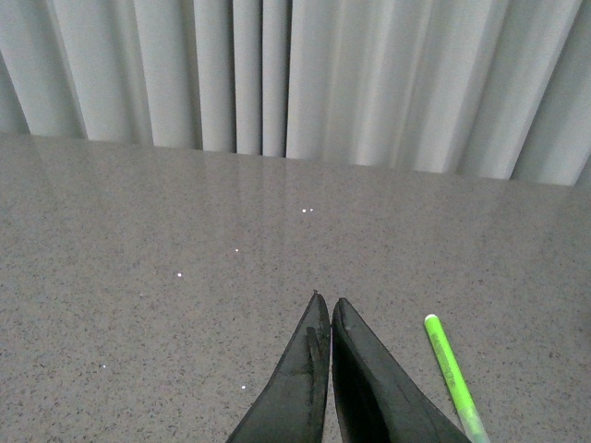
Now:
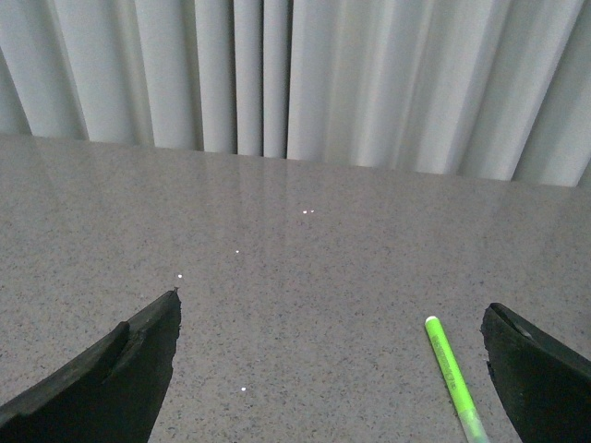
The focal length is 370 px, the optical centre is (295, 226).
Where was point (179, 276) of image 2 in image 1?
[179, 275]
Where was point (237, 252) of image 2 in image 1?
[237, 251]
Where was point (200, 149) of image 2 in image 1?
[199, 148]
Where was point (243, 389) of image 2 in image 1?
[243, 387]
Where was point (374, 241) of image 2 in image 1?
[373, 240]
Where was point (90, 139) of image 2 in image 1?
[89, 138]
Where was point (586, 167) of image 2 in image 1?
[585, 166]
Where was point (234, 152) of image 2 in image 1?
[233, 151]
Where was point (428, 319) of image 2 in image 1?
[427, 317]
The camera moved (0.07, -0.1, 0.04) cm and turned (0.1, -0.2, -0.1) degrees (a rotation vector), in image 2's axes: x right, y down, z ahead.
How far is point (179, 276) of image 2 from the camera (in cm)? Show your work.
Match in image 1: (179, 275)
Lens distortion: small
Without the rotation = (179, 275) rotated by (-0.1, 0.2, 0.1) degrees = (180, 275)
Parallax in x = 180 - 179 = 1 px, too small to triangulate
Depth ≈ 42.8 cm
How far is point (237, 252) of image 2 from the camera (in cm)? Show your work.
Match in image 1: (237, 251)
Lens distortion: small
Without the rotation = (237, 251) rotated by (-0.1, 0.2, 0.1) degrees = (238, 252)
Parallax in x = 238 - 237 = 1 px, too small to triangulate
Depth ≈ 47.0 cm
